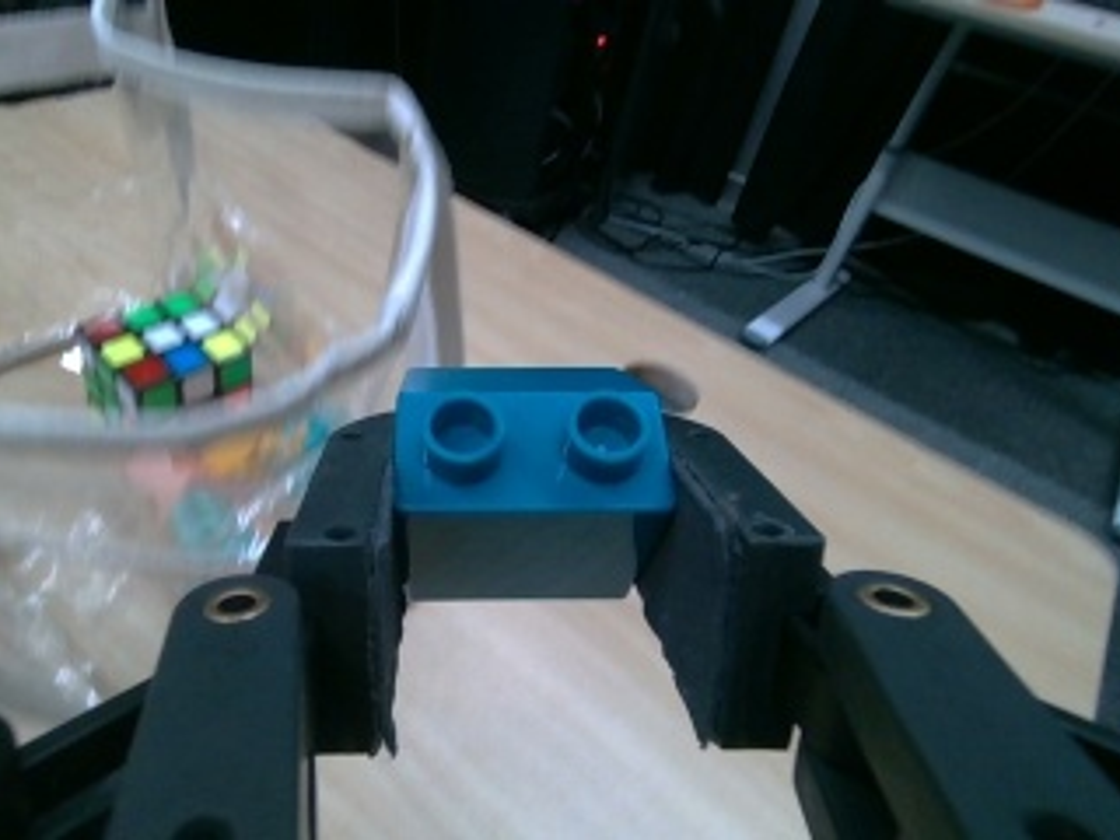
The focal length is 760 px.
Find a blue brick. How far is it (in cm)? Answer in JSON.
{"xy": [533, 484], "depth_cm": 8.5}
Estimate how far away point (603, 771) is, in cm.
28.1
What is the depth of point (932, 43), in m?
1.696
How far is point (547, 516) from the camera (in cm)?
8.4
